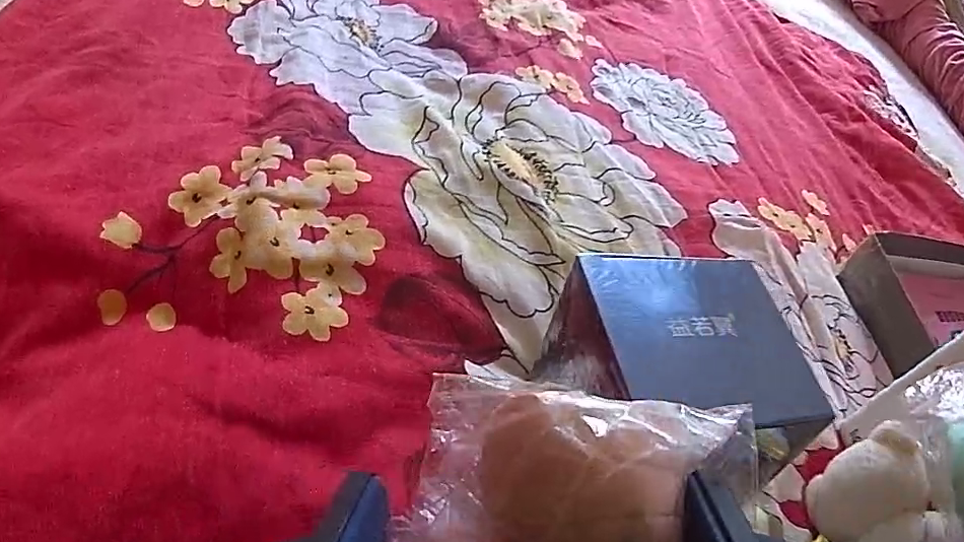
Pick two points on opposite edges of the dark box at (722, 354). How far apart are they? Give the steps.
Physical span ~ 9.6 cm
Edge pixels: (563, 289), (825, 396)
Apparent span = sqrt((825 - 563)**2 + (396 - 289)**2) = 283 px
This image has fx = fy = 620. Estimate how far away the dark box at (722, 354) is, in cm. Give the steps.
Distance = focal length * physical span / apparent span = 620 * 9.6 / 283 = 21.0 cm
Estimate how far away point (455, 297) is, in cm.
24.6
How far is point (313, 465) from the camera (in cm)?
18.2
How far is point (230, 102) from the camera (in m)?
0.26
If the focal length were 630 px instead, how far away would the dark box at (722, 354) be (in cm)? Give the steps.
Distance = focal length * physical span / apparent span = 630 * 9.6 / 283 = 21.4 cm
